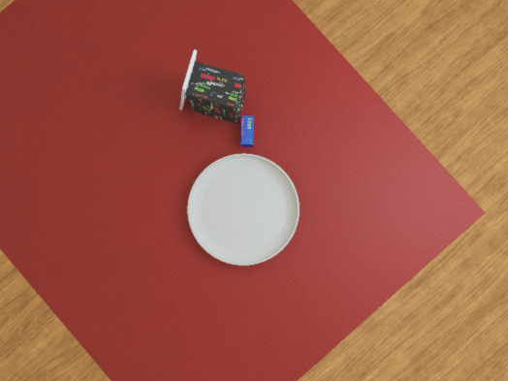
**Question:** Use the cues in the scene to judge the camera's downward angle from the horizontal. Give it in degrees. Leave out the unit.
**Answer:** 82

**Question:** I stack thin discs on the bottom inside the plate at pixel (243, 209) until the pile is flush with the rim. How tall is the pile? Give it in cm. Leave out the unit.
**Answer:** 1.4

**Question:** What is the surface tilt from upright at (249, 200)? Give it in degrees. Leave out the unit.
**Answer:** 90

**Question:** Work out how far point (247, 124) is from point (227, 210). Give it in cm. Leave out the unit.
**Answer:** 16.1

